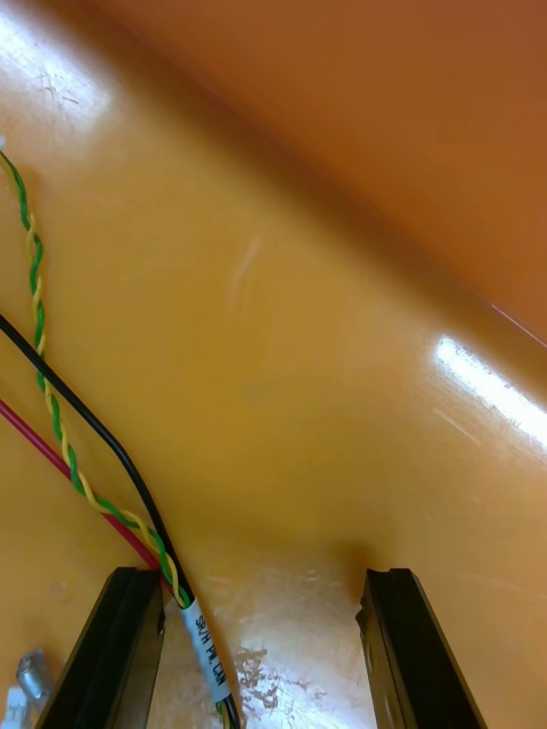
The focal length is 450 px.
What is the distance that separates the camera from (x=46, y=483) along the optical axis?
0.10 m

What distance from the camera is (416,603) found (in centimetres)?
8.8

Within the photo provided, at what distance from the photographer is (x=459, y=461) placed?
0.10m

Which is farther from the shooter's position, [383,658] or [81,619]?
[81,619]

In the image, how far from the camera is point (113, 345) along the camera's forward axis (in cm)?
9.4

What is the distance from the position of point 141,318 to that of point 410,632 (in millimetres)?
79

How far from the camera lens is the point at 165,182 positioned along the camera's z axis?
0.295ft

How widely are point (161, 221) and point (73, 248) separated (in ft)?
0.06

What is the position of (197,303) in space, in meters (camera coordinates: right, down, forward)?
(-0.014, -0.013, 0.094)

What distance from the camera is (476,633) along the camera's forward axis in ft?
0.36

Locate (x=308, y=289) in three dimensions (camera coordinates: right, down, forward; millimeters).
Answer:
(9, -16, 95)

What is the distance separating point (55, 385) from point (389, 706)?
0.09 meters

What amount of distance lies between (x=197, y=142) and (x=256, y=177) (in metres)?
0.01

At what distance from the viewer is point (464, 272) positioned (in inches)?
3.77

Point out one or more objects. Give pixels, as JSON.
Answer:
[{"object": "red cable", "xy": [47, 451]}, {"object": "black cable", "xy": [117, 448]}]

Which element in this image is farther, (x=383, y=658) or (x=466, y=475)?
(x=466, y=475)

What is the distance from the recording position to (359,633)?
10.8 centimetres
